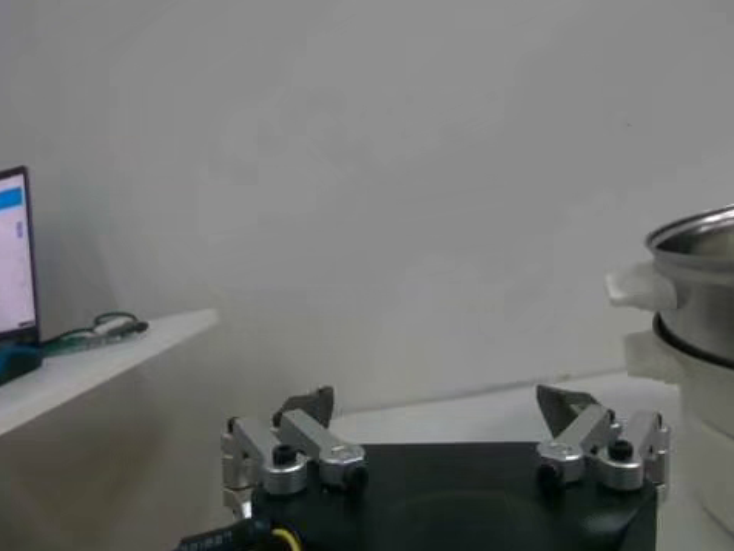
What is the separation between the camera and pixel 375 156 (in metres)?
0.71

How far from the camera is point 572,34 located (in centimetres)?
61.9

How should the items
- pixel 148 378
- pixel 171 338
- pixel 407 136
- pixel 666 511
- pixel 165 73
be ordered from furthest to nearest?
1. pixel 148 378
2. pixel 165 73
3. pixel 407 136
4. pixel 171 338
5. pixel 666 511

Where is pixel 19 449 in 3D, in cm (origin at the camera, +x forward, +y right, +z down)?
(95.0, -61.7, 31.0)

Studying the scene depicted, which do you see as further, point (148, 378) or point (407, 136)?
point (148, 378)

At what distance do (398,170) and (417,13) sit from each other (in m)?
0.20

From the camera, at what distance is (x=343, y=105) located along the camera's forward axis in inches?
27.74

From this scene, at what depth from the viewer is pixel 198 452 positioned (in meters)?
0.86

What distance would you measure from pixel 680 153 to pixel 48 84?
2.992 ft

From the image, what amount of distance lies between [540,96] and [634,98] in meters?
0.12

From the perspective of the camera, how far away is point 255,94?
732 mm

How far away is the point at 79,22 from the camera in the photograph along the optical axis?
0.78 meters

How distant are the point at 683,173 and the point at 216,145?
0.64 meters

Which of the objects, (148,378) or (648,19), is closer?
(648,19)

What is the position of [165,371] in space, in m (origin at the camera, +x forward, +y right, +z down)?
(0.849, -0.324, 0.155)

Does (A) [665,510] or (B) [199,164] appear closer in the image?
(A) [665,510]

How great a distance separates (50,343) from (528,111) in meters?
0.66

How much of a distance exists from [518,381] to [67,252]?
737 mm

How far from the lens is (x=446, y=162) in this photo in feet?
2.25

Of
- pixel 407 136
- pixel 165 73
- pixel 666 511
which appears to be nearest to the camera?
pixel 666 511

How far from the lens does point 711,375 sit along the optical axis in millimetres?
316

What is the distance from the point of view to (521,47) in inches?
25.03

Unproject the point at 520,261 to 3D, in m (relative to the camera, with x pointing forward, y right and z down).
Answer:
(0.684, 0.212, -0.019)
